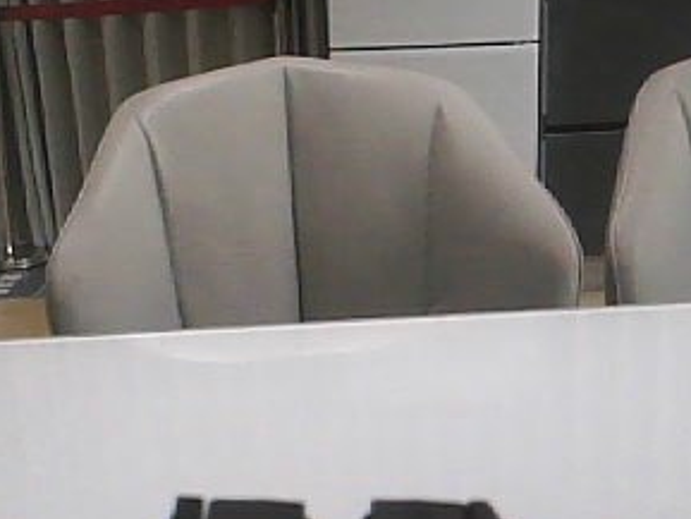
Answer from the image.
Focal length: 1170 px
* **depth reading for the surface at (646, 235):** 1.11 meters
* **range to the surface at (278, 92):** 1.20 meters
* **true distance the surface at (209, 192) to the surface at (278, 92):** 0.14 meters
* **the surface at (388, 221) depth estimate:** 1.16 meters
